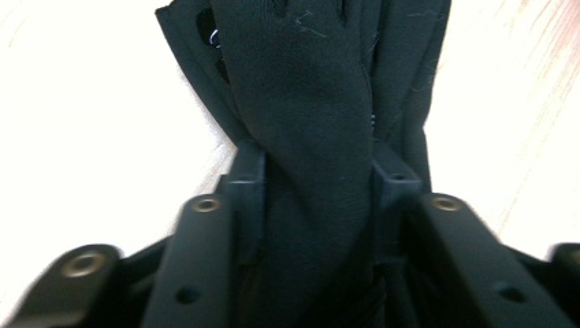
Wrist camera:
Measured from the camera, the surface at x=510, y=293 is 5.1 cm away.
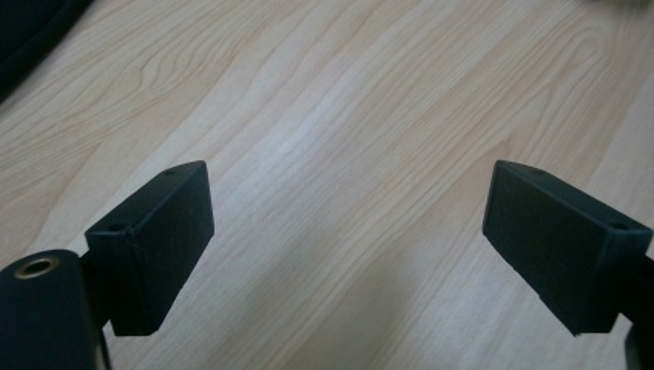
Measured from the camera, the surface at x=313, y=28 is 19.1 cm away.
